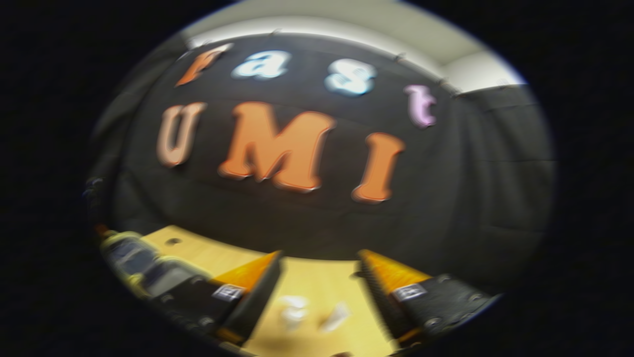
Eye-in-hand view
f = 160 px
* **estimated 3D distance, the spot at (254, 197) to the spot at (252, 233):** 173 mm
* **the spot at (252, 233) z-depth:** 563 mm
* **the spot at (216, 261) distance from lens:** 444 mm
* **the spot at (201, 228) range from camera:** 524 mm
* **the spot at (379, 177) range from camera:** 595 mm
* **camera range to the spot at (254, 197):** 534 mm
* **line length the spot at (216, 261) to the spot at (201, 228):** 185 mm
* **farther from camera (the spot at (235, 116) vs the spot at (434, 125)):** the spot at (434, 125)
